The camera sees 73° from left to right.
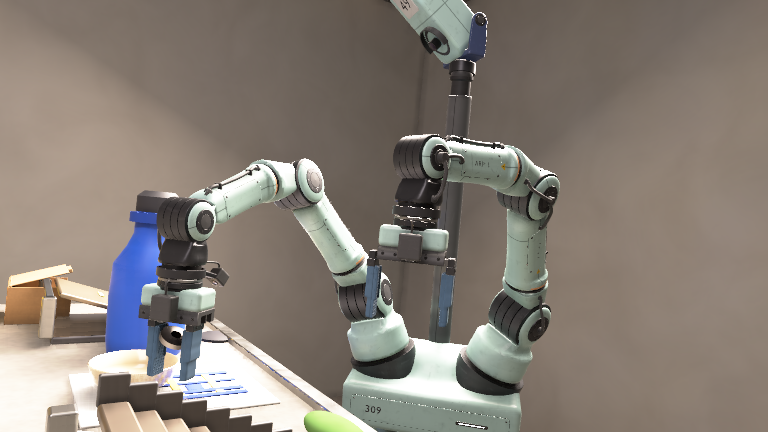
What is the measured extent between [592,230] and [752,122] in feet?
2.380

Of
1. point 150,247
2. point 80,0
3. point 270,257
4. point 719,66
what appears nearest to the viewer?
point 150,247

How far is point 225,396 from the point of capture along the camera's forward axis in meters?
0.953

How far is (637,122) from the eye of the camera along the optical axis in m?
2.200

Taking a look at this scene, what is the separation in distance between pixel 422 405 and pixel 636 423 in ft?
4.700

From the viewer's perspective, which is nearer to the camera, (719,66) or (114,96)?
(719,66)

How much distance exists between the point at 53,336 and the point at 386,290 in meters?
0.760

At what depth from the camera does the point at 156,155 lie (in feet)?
8.358

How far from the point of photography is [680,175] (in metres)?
2.038

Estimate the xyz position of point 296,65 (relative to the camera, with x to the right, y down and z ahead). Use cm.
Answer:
(-49.0, -84.3, 293.7)

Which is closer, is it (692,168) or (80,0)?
(692,168)

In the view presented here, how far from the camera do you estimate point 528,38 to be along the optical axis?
272.7 cm

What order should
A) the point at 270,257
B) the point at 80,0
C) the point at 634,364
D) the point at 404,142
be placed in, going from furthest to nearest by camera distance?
the point at 270,257
the point at 80,0
the point at 634,364
the point at 404,142

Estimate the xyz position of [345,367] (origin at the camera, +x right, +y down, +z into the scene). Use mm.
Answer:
(-236, 930, 3219)

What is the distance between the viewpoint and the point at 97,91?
7.849 feet

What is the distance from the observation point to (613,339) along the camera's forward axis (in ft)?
7.244

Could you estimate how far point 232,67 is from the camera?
107.67 inches

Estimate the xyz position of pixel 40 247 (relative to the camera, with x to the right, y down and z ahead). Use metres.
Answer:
(-1.506, 0.138, 2.299)

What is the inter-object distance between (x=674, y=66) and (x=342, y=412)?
1949 mm

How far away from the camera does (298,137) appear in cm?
296.6

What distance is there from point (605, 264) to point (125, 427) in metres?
2.227

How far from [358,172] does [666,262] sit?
1764mm

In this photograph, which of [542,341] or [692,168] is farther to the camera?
[542,341]
